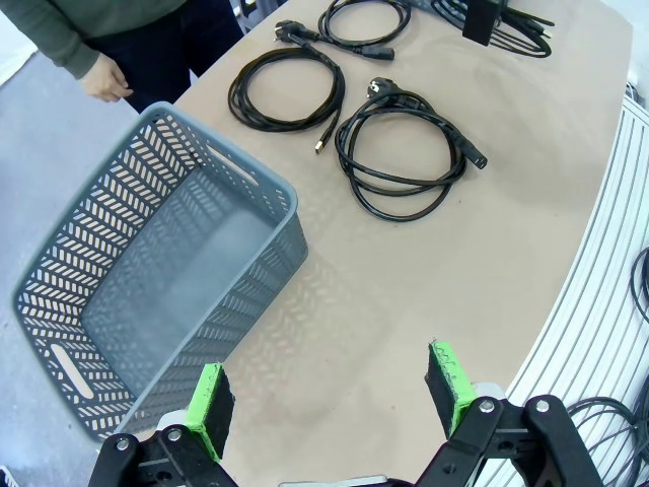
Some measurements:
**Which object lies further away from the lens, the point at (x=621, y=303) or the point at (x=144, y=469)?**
The point at (x=621, y=303) is further.

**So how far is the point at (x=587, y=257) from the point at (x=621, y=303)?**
Around 78 millimetres, point to point.

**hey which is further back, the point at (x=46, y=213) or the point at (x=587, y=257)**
The point at (x=46, y=213) lies farther out.

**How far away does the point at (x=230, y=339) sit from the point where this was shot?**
Depth: 366 millimetres.

